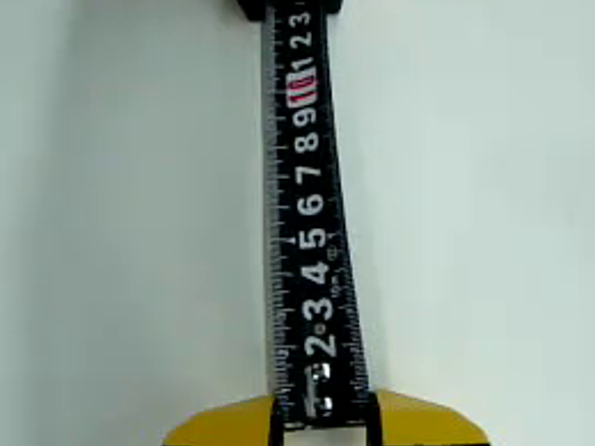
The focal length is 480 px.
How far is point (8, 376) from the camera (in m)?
0.127
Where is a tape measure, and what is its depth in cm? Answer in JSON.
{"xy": [319, 367], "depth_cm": 11.8}
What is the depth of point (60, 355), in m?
0.130
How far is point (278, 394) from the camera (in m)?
0.114
